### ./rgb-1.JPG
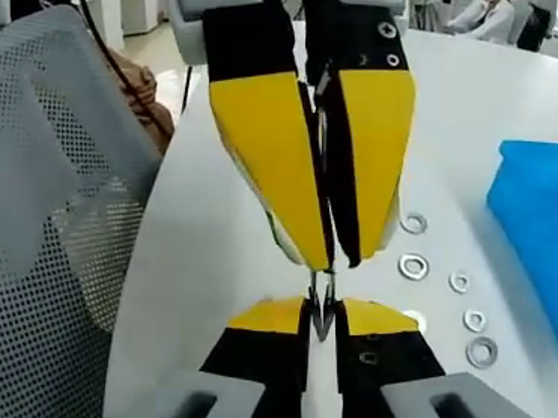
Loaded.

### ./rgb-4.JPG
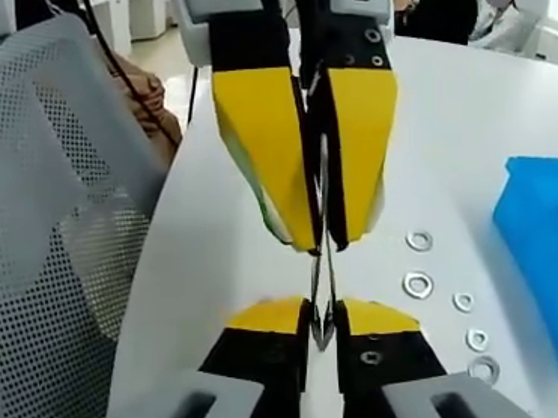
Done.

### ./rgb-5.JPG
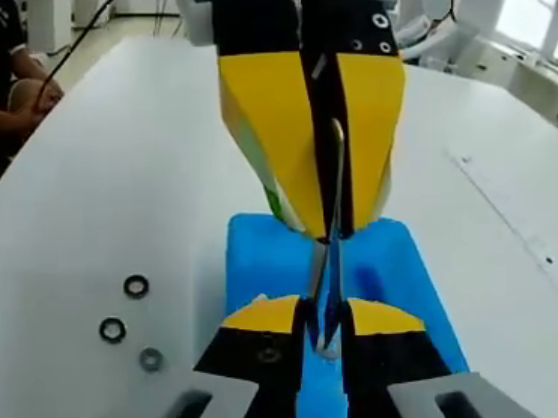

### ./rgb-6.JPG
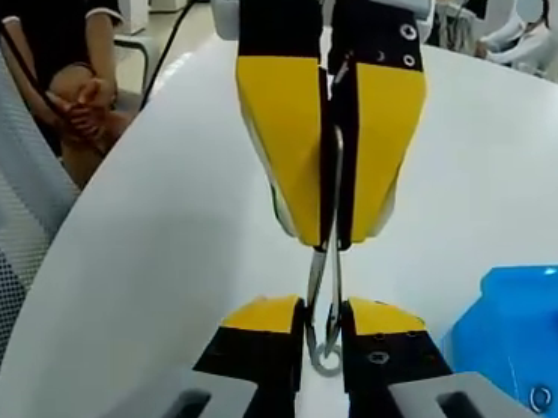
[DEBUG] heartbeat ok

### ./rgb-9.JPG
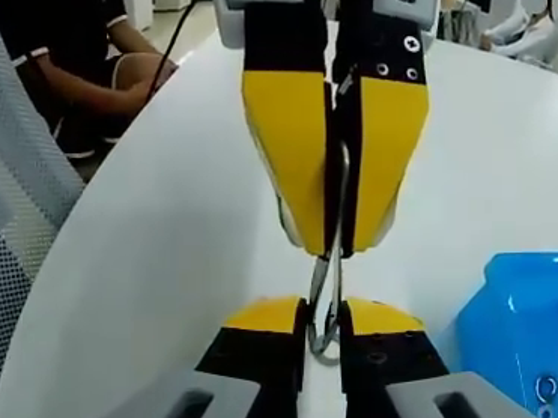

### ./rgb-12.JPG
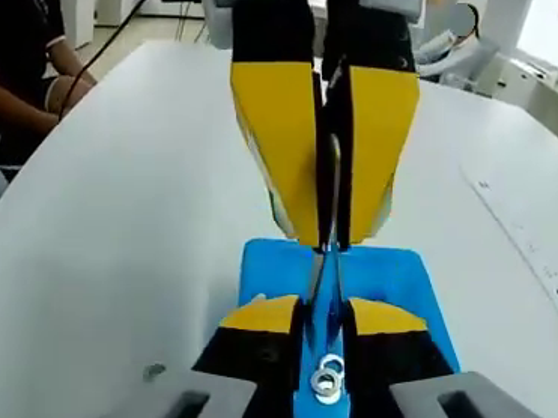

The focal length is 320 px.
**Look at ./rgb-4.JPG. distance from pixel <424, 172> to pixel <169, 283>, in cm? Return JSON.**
{"value_cm": 22.4}

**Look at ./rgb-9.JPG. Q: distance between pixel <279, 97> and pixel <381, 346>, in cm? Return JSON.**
{"value_cm": 7.1}

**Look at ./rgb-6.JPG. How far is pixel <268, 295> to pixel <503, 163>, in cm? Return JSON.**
{"value_cm": 29.0}

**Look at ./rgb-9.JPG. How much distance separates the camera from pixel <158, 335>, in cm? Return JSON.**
{"value_cm": 15.1}

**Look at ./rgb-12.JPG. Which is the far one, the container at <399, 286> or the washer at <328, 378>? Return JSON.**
{"value": "container"}

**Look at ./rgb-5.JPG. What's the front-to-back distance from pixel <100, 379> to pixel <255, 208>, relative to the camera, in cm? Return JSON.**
{"value_cm": 13.2}

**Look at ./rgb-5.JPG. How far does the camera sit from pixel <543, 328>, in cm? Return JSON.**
{"value_cm": 19.8}

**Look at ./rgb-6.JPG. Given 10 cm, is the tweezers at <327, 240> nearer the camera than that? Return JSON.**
{"value": true}

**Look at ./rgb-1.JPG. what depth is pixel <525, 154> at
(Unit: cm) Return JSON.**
{"value_cm": 18.9}

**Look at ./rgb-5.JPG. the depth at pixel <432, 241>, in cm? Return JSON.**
{"value_cm": 27.5}

